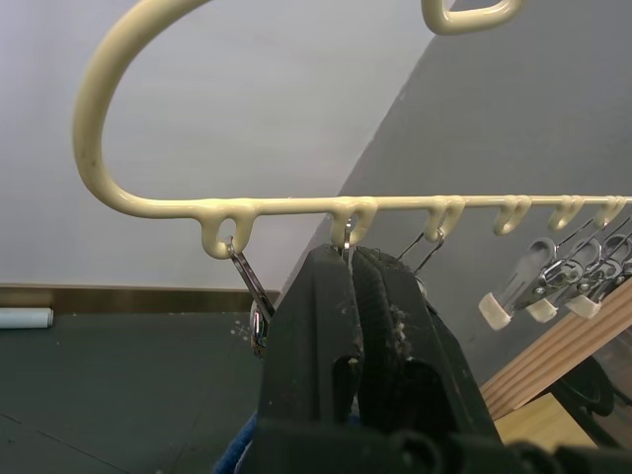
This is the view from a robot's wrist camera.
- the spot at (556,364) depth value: 45.8 cm
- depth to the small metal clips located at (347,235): 10.9 cm
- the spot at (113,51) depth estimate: 7.7 cm
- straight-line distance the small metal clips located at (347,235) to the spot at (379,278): 3.2 cm
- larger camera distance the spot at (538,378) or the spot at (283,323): The spot at (538,378)
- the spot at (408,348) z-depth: 6.4 cm
